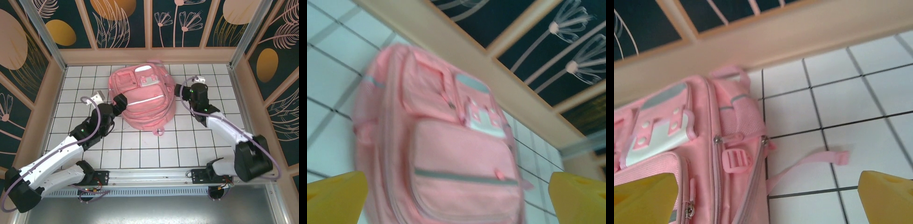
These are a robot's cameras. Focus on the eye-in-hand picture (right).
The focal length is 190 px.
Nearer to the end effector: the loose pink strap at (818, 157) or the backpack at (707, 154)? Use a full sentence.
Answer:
Between the backpack at (707, 154) and the loose pink strap at (818, 157), the end effector is closest to the backpack.
